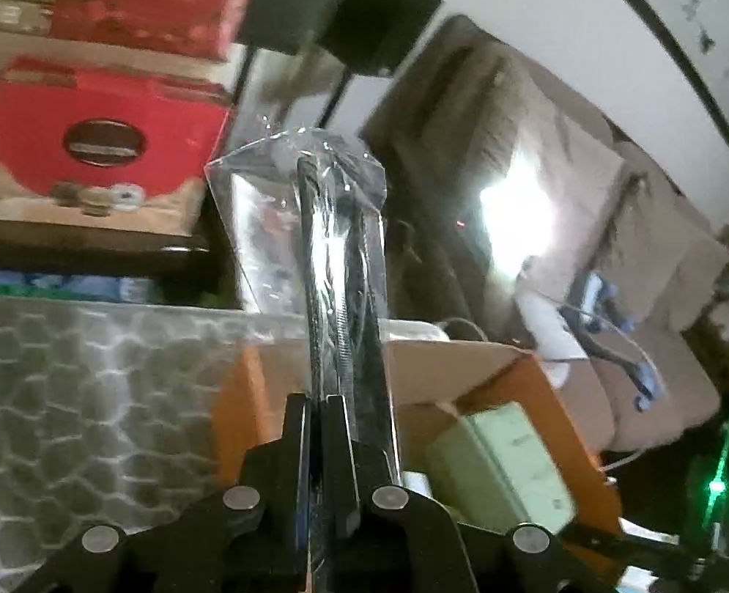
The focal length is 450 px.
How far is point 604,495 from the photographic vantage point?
0.339m

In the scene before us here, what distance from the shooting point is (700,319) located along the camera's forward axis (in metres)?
1.842

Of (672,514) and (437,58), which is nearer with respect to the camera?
(437,58)

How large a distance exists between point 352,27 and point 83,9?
523 mm

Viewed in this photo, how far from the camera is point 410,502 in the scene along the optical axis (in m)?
0.080

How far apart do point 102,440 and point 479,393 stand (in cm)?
35.7

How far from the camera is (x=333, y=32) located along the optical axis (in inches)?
31.89

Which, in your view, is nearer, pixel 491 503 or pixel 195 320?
pixel 491 503

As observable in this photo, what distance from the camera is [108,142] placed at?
0.500 meters

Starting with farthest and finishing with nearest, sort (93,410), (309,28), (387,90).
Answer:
(387,90)
(309,28)
(93,410)

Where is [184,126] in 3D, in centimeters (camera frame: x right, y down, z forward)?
(-23.4, -22.7, 53.5)

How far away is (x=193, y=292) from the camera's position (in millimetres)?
730

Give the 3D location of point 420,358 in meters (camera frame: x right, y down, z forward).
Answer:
(0.046, 0.050, 0.364)

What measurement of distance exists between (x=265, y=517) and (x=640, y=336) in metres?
1.783

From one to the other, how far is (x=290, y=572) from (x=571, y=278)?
4.260 ft

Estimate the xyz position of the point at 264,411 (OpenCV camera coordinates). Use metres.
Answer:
(-0.053, 0.063, 0.236)

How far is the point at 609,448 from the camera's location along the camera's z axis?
1.062m

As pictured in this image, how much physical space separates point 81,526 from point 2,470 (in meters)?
0.065

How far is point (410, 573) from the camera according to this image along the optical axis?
6.2cm

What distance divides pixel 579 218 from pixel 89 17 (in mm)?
1180

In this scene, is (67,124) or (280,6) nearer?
(67,124)

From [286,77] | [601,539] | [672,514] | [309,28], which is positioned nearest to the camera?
[601,539]

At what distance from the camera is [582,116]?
108.7cm
